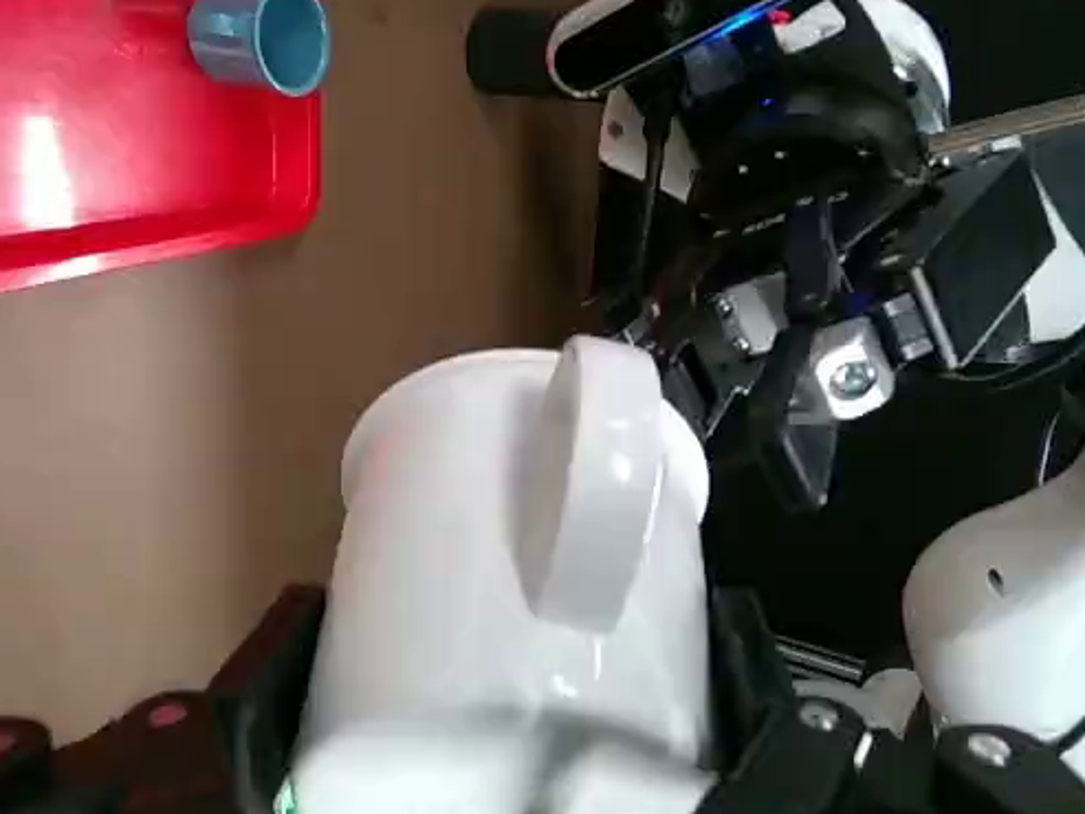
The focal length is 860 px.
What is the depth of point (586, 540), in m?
0.115
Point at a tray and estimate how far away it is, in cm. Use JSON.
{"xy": [47, 139], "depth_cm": 52.0}
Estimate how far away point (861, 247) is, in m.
0.250
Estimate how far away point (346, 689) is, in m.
0.114
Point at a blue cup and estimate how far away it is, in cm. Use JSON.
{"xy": [258, 36], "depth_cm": 57.9}
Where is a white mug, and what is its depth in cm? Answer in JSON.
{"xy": [522, 570], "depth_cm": 11.9}
